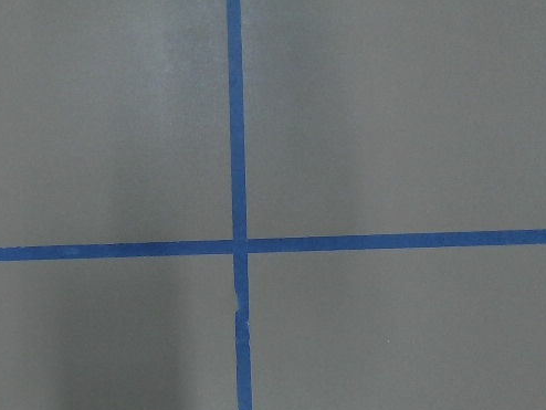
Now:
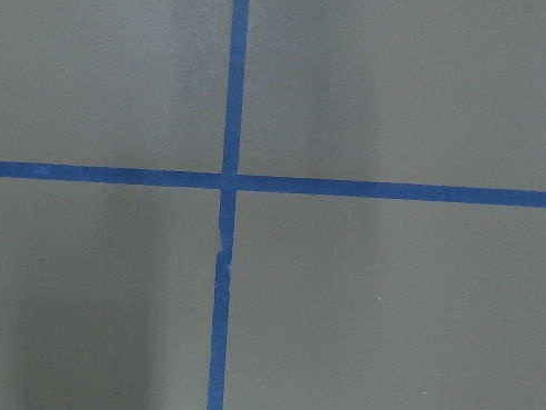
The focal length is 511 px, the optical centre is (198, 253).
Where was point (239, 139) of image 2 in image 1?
[245, 208]
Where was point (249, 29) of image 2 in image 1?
[245, 110]
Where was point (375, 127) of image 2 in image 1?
[367, 186]
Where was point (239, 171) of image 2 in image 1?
[248, 236]
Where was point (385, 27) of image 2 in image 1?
[366, 96]
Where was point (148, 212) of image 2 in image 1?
[170, 280]
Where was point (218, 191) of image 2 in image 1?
[231, 256]
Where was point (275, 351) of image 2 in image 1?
[297, 398]
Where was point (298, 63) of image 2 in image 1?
[292, 135]
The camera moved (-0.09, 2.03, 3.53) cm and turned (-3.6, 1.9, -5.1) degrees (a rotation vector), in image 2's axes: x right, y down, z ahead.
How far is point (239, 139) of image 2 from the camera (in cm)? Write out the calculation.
Match in image 1: (245, 208)
Lens distortion: small
With the camera's turn undone = (245, 208) rotated by (3.6, -1.9, 5.1) degrees = (234, 179)
Parallax in y = 179 - 139 = 40 px
Pixels from centre = 179 - 253 = -74 px
Depth = (focal length * move down - pixels from centre * move ahead) / parallax = (511 * 2.03 - (-74) * 3.53) / 40 = (1037.33 - (-261.22)) / 40 = 1298.55 / 40 = 32.5 cm
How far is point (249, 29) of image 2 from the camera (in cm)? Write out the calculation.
Match in image 1: (245, 110)
Lens distortion: small
With the camera's turn undone = (245, 110) rotated by (3.6, -1.9, 5.1) degrees = (243, 79)
Parallax in y = 79 - 29 = 50 px
Pixels from centre = 79 - 253 = -174 px
Depth = (focal length * move down - pixels from centre * move ahead) / parallax = (511 * 2.03 - (-174) * 3.53) / 50 = (1037.33 - (-614.22)) / 50 = 1651.55 / 50 = 33.0 cm
